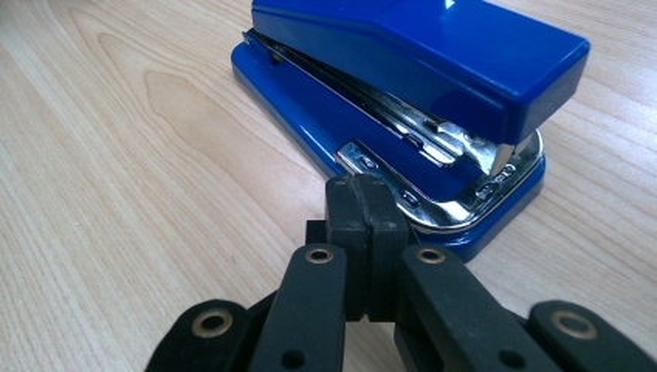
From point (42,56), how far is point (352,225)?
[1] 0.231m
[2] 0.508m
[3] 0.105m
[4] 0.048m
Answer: 1
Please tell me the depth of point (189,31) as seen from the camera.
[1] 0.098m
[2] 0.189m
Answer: 2
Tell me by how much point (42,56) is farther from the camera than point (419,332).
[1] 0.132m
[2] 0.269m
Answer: 1
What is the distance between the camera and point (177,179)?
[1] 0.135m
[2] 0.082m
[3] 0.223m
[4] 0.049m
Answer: 1
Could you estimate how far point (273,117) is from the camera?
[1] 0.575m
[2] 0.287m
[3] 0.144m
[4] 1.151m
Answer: 3
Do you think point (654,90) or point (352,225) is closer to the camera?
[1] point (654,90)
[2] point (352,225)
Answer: 2
